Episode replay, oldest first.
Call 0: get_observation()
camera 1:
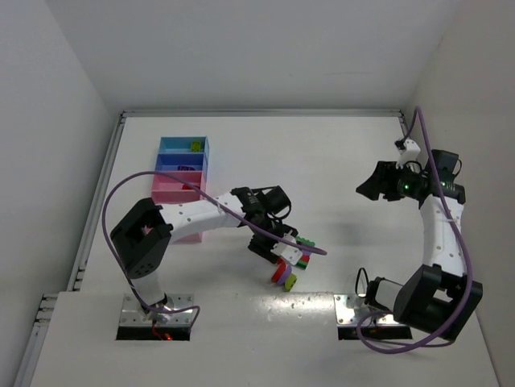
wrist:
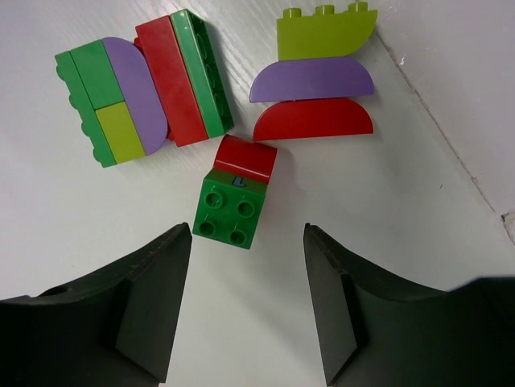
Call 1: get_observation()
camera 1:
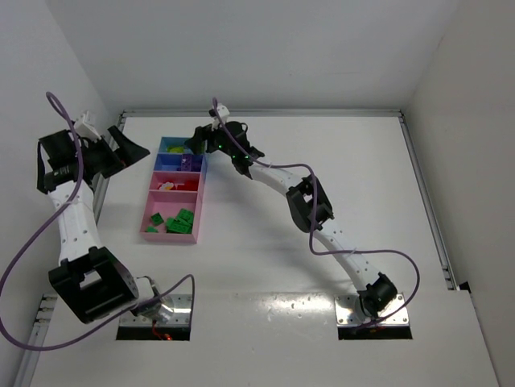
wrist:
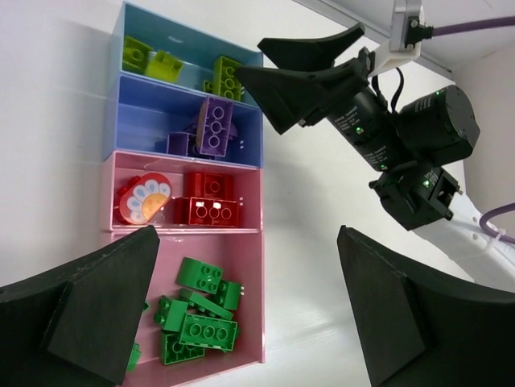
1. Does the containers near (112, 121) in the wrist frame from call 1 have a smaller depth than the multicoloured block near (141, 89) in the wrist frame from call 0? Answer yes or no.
no
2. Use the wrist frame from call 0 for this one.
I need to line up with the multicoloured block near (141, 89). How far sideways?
left: 5.6cm
